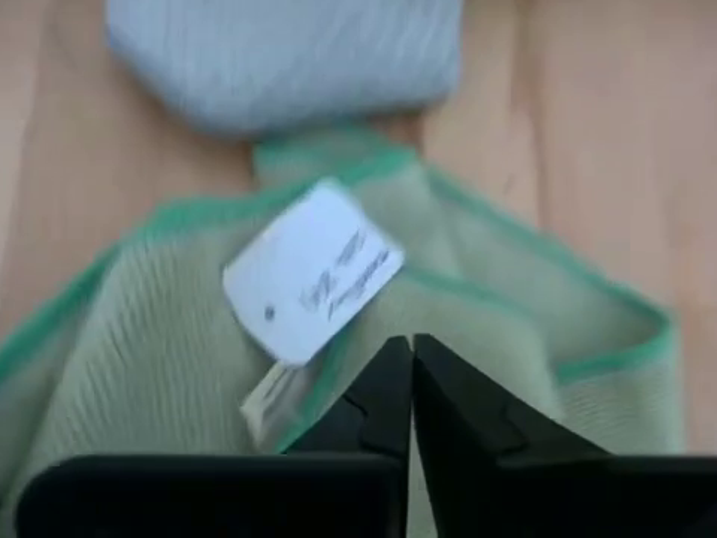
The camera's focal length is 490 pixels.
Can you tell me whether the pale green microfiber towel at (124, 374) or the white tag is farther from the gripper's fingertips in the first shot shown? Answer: pale green microfiber towel
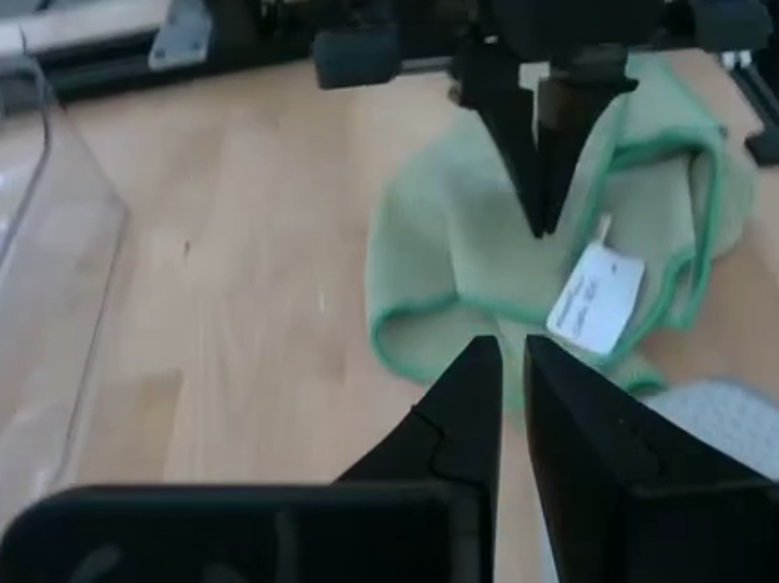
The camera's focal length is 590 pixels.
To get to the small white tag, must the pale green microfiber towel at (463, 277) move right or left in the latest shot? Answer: right
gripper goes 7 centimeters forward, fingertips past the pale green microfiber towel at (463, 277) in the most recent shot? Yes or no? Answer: no
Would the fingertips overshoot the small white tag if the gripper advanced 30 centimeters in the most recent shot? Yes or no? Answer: yes
